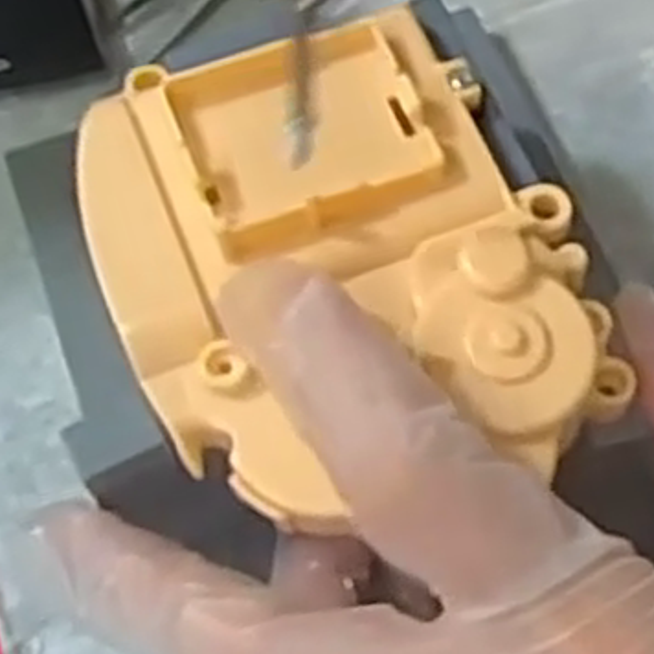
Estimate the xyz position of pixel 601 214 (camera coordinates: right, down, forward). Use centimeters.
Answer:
(6.0, -2.5, 28.4)

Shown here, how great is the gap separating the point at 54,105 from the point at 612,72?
0.419 ft

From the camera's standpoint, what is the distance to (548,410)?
0.20 m

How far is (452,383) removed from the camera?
200mm

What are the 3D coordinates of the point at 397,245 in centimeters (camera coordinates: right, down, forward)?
(1.2, -1.4, 21.8)

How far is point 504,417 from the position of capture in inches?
7.73

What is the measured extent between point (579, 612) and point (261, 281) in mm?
69

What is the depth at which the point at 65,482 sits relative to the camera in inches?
10.48

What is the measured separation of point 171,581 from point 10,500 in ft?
0.24

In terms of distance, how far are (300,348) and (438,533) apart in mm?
35

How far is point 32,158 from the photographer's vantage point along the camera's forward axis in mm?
290

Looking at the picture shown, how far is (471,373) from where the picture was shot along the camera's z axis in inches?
7.86

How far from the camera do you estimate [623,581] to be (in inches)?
7.08

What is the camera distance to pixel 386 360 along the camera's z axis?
18.9 centimetres

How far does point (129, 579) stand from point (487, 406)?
6.0cm

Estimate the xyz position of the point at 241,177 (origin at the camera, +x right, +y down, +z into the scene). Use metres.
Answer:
(-0.014, -0.025, 0.224)

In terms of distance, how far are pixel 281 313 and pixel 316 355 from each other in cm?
1.1

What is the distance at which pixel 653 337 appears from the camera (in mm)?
227
